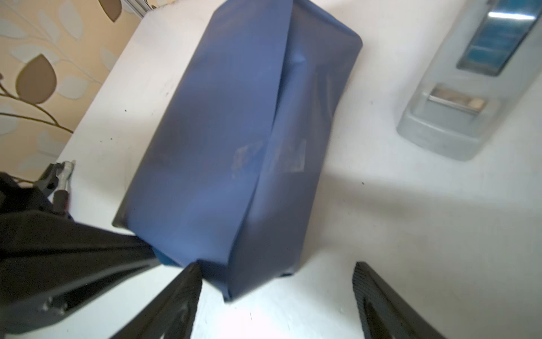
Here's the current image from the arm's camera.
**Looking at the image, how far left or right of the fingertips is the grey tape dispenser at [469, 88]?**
0.115 m to the right

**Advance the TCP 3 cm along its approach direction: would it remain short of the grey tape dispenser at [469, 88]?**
yes

